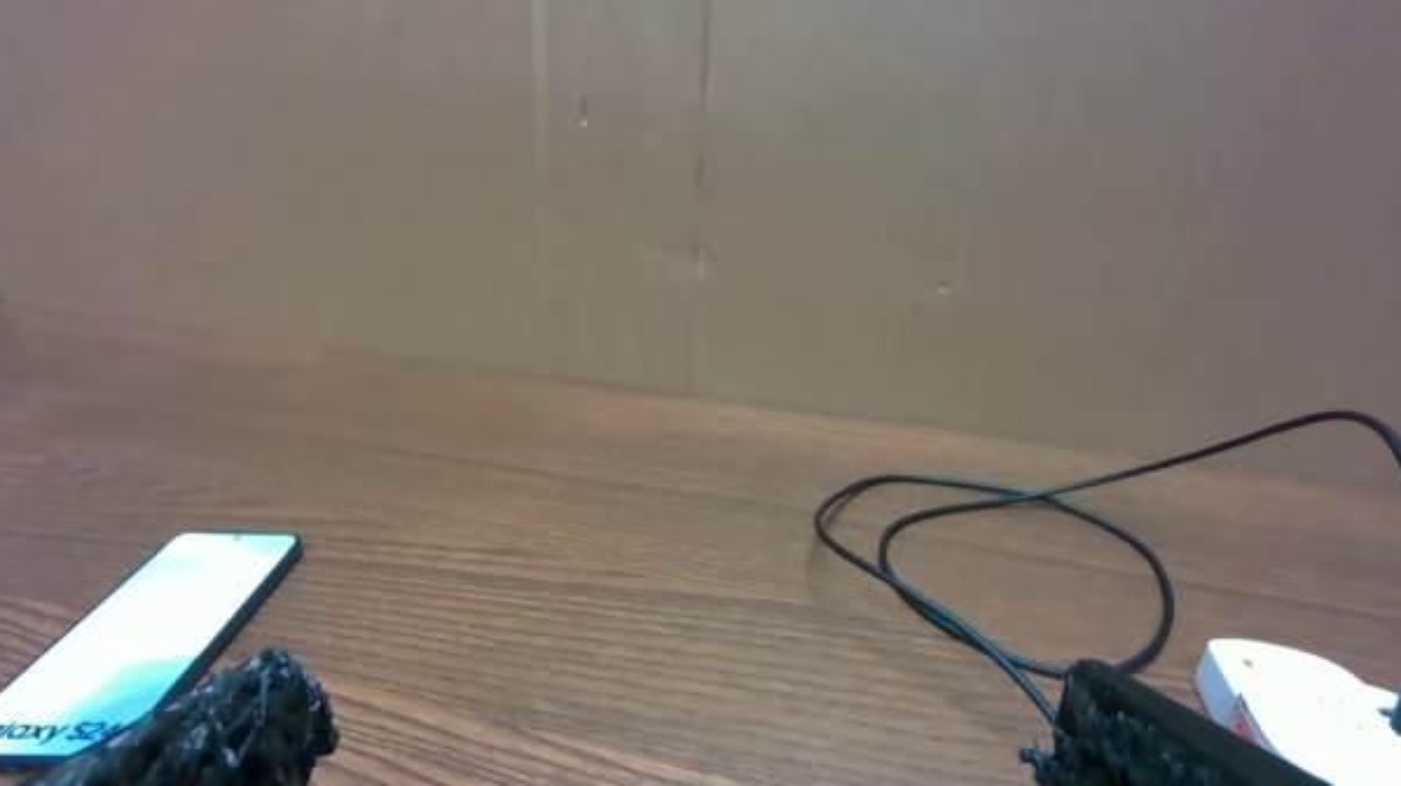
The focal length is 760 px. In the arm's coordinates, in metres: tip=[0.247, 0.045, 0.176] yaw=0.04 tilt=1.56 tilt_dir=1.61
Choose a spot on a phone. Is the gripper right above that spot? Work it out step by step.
Phone: pixel (141, 646)
Where the gripper would land: below the picture
Error right in the picture ~ -0.255 m
Error up in the picture ~ 0.201 m
Picture right, in the arm's axes = (cos(yaw), sin(yaw)) = (cos(0.04), sin(0.04)) = (0.999, 0.040)
Picture up, in the arm's axes = (-sin(yaw), cos(yaw)) = (-0.040, 0.999)
Move = error right * picture right + error up * picture up = -0.255 * (0.999, 0.040) + 0.201 * (-0.040, 0.999) = (-0.263, 0.191) m
New position = tip + move = (0.247, 0.045) + (-0.263, 0.191) = (-0.016, 0.236) m
Distance to move = sqrt((-0.263)**2 + 0.191**2) = 0.325 m
Lined up (within 0.02 m)? 0.325 >= 0.02, so no
